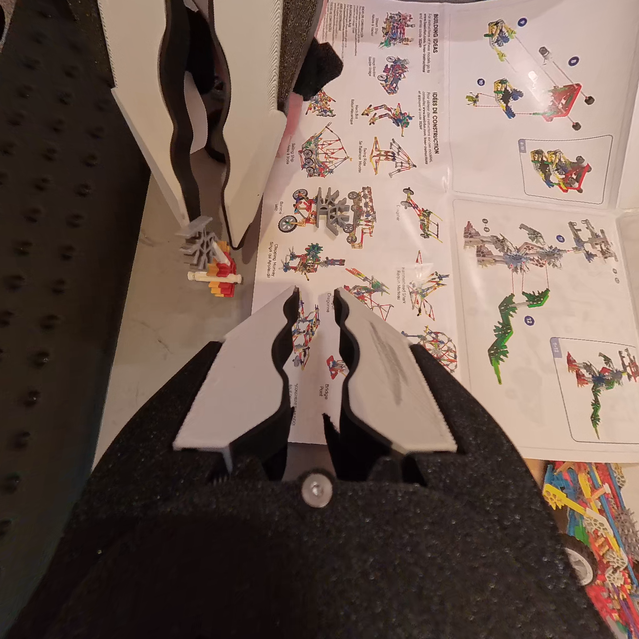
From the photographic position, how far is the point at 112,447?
2.44 inches

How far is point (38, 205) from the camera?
0.17 metres

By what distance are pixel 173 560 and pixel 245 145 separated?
134 millimetres

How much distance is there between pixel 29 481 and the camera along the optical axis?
0.14m

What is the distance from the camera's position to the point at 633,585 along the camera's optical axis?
0.17m

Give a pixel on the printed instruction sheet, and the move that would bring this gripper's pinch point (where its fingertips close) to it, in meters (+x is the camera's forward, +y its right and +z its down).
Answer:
[484, 179], offset (0.065, 0.133, -0.098)

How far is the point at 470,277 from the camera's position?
0.19 metres

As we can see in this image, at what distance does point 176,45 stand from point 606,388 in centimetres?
29.8

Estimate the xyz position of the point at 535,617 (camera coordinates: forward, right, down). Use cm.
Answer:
(3.8, 3.1, 4.2)

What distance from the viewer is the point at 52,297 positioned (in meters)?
0.16

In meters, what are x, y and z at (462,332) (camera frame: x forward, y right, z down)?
(0.183, 0.097, 0.009)

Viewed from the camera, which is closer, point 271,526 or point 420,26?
point 271,526

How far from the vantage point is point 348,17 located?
23.7 centimetres

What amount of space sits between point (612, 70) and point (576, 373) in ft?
0.81

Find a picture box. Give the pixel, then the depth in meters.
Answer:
[594,518], 0.174 meters

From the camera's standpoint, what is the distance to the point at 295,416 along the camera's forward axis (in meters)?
0.17

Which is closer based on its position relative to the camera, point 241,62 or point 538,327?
point 241,62

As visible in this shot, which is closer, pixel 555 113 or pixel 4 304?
pixel 4 304

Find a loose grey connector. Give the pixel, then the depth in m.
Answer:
(331,214), 0.198 m

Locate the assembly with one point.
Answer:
(216, 266)

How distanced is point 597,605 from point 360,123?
1.189 ft
